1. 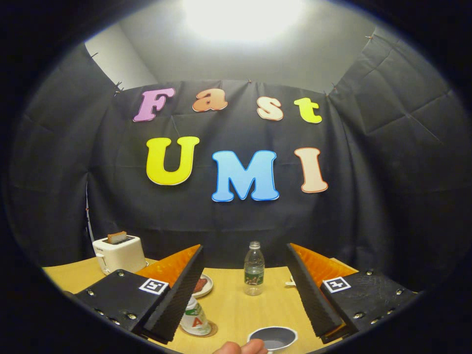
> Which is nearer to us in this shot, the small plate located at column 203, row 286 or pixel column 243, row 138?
Of the small plate located at column 203, row 286 and pixel column 243, row 138, the lower depth value goes to the small plate located at column 203, row 286.
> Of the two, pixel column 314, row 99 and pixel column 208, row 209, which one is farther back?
From the camera's viewpoint, the farther of pixel column 314, row 99 and pixel column 208, row 209 is pixel column 314, row 99.
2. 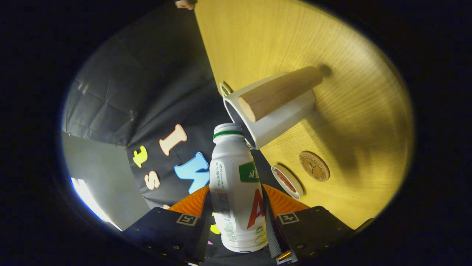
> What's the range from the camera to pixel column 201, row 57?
Relative to the camera, pixel column 201, row 57 sits at a depth of 24.5 inches.
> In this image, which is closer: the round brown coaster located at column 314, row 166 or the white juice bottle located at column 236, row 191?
Comparing how far the round brown coaster located at column 314, row 166 and the white juice bottle located at column 236, row 191 are from the camera, the nearer is the white juice bottle.
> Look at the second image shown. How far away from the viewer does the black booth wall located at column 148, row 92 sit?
In camera coordinates, the black booth wall located at column 148, row 92 has a depth of 24.8 inches.
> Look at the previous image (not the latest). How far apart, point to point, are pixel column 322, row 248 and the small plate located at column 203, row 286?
Between pixel column 322, row 248 and the small plate located at column 203, row 286, the distance is 25.1 inches.
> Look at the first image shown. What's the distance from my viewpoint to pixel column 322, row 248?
Seen from the camera, pixel column 322, row 248 lies at a depth of 26.7 inches.
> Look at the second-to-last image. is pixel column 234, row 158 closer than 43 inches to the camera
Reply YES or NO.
YES
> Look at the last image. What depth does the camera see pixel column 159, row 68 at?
The estimated depth of pixel column 159, row 68 from the camera is 20.6 inches.
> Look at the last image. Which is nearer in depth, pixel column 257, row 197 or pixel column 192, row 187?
Checking pixel column 257, row 197 against pixel column 192, row 187, the one with less depth is pixel column 257, row 197.
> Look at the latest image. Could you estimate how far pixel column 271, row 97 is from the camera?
Measured from the camera, pixel column 271, row 97 is 3.2 inches away.
